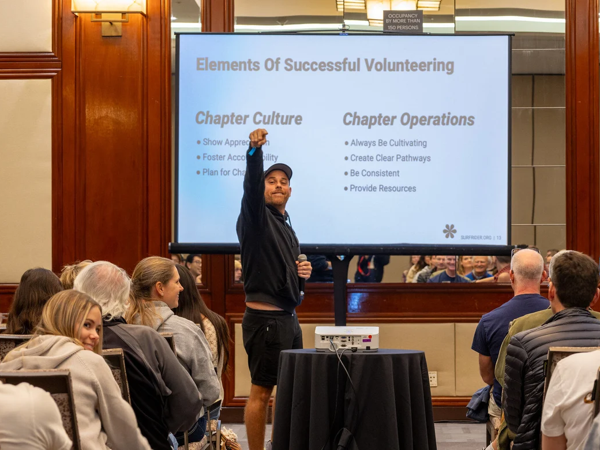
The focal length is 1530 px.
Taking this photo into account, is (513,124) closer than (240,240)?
No

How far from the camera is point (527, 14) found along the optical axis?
11401mm

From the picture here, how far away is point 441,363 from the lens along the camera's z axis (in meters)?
11.2

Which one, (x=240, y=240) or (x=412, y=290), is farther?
(x=412, y=290)

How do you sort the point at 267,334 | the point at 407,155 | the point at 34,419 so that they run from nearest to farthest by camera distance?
the point at 34,419 < the point at 267,334 < the point at 407,155

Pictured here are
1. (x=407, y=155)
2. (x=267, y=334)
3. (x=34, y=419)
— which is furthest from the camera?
(x=407, y=155)

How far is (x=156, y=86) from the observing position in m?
11.3

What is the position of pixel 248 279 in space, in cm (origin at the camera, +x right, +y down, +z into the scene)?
(-28, 29, 826)

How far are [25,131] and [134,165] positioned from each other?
2.85 feet

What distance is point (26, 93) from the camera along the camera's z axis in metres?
11.4

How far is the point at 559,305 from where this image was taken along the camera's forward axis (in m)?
5.60

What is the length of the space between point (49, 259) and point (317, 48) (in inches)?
108

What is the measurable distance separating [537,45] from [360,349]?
5527mm

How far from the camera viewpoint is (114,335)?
524 cm

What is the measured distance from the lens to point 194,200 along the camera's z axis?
33.0 ft

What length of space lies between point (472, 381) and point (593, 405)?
7.22 metres

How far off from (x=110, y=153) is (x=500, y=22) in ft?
10.1

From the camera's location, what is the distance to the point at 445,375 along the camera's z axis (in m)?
11.2

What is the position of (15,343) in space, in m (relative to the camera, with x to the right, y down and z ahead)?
(-0.99, 0.41, 5.32)

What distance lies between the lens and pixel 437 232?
32.5 ft

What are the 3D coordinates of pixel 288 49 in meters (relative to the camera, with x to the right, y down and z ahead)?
(-0.07, -1.16, 10.12)

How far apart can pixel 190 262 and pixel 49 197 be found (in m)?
1.16
